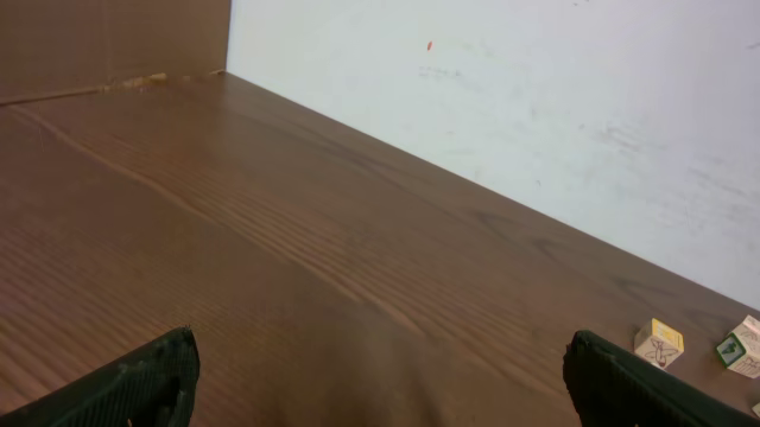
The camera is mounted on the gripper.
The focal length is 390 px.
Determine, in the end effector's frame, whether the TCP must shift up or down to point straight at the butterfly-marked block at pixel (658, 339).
down
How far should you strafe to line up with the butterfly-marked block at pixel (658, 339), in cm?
right: 26.7
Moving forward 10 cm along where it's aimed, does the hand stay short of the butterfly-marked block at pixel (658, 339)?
yep
